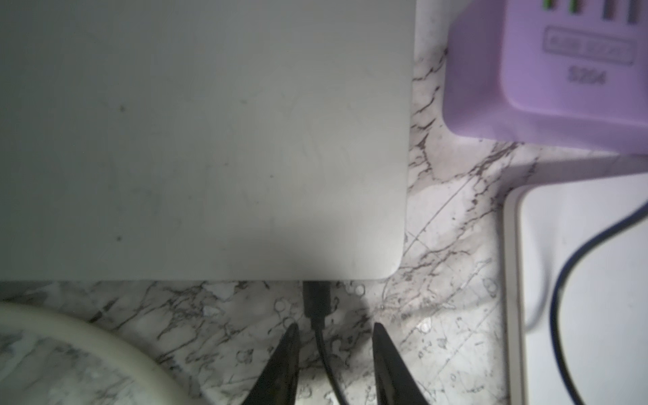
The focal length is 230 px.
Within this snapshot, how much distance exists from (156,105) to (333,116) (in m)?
0.059

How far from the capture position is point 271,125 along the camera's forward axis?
78 mm

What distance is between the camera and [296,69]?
0.254ft

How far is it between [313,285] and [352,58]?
0.080m

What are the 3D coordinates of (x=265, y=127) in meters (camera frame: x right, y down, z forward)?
(-0.022, -0.025, 0.078)

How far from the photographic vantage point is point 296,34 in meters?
0.077

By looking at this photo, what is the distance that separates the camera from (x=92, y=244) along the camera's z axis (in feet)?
0.246

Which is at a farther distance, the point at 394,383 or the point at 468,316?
the point at 468,316

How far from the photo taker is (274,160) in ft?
0.259

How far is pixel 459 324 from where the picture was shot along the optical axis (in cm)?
10.2

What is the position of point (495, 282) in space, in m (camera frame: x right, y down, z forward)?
(0.075, 0.032, 0.103)

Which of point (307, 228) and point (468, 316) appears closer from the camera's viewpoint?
point (307, 228)

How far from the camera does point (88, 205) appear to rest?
2.92 inches

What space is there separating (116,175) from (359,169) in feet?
0.268

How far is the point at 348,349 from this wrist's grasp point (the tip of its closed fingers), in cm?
1.0

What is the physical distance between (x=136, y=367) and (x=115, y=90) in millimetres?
92

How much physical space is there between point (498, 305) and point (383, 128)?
9.2 cm

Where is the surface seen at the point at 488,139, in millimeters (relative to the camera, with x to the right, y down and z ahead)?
(69, -27, 99)

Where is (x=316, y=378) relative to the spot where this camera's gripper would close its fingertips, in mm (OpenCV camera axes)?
(-6, 18, 1)

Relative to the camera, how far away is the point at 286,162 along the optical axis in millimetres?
79

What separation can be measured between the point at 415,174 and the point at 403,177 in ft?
0.048

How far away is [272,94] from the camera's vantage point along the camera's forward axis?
0.077 m

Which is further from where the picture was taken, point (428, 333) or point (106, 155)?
point (428, 333)

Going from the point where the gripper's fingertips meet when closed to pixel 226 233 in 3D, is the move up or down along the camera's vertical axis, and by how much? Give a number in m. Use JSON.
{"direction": "up", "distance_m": 0.041}

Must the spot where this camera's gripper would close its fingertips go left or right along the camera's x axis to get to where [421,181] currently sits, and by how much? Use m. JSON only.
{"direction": "right", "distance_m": 0.039}
